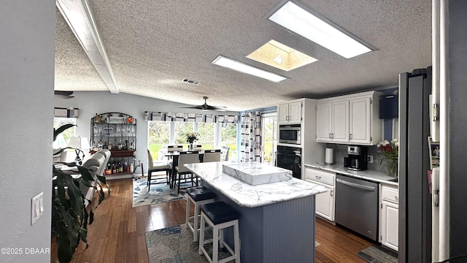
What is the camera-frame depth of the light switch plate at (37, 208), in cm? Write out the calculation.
Opposite edges: (42, 192), (31, 225)
Actual span across the line of sight ≈ 15.1 cm
Span in the image = √((42 − 31)² + (225 − 192)²) = 35 px
Focal length ≈ 190 px
Distance from the camera = focal length × actual span / span in the image = 190 × 15.1 / 35 = 82.0 cm
